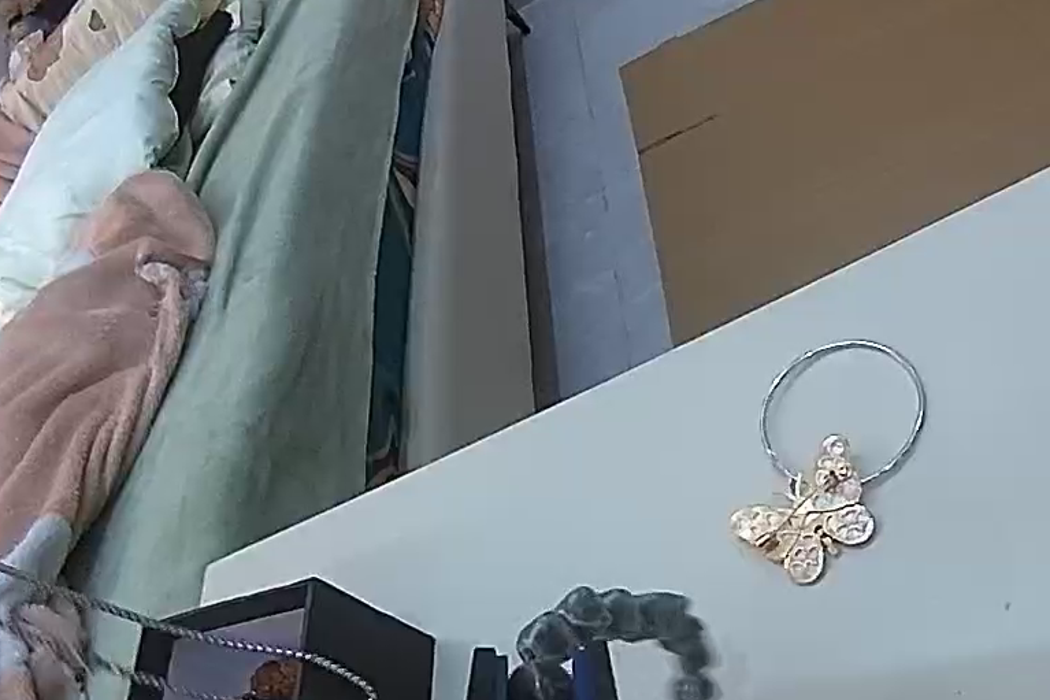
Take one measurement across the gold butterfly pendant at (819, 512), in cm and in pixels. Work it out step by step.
Physical span ≈ 3.5 cm
Edge pixels: (766, 555), (860, 480)
Span in pixels = √((860 − 766)² + (555 − 480)²) = 120 px
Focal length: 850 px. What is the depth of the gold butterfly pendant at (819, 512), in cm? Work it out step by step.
Depth = focal length × physical span ÷ span in pixels = 850 × 3.5 ÷ 120 = 24.8 cm
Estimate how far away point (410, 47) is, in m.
0.960
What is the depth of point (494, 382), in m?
0.788
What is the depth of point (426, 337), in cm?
71.8
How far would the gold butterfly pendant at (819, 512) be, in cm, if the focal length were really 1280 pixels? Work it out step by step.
Depth = focal length × physical span ÷ span in pixels = 1280 × 3.5 ÷ 120 = 37.3 cm
